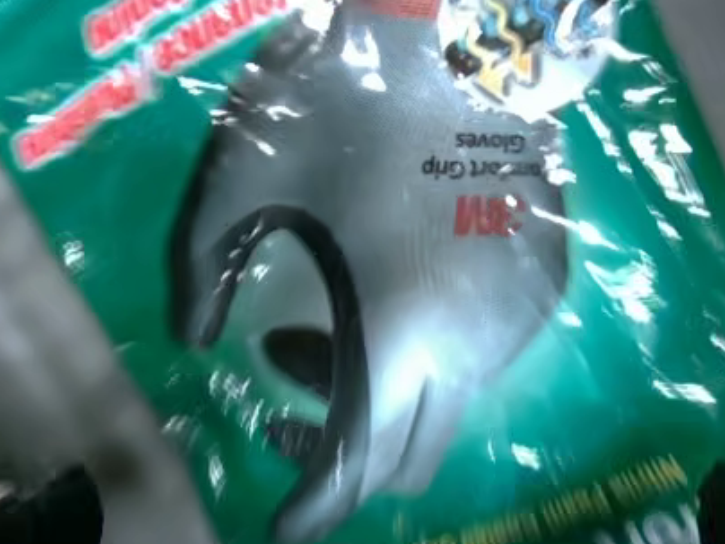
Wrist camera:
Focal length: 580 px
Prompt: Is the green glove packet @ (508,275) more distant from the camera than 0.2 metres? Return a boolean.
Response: false

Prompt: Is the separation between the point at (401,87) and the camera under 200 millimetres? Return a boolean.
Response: true

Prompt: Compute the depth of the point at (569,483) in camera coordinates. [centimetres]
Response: 11.4 centimetres

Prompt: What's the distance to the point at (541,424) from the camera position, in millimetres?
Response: 115 millimetres

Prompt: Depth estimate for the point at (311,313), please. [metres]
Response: 0.119 metres

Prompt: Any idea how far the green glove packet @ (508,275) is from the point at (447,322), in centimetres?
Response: 1.5 centimetres

